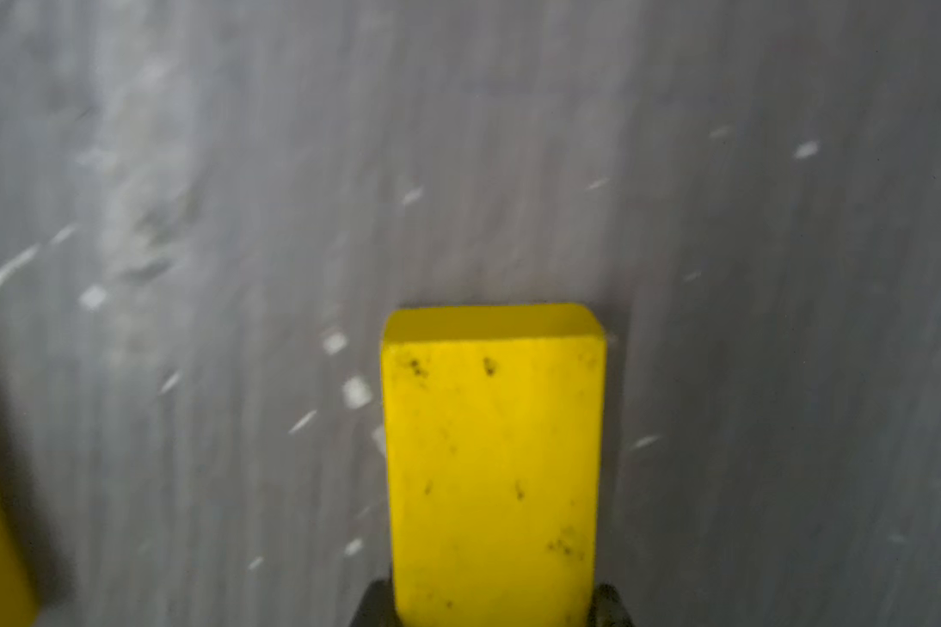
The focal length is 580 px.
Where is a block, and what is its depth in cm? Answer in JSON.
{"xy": [494, 377], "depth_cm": 7.2}
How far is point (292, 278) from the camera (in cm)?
8.3
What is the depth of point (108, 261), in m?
0.080
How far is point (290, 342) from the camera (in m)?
0.086
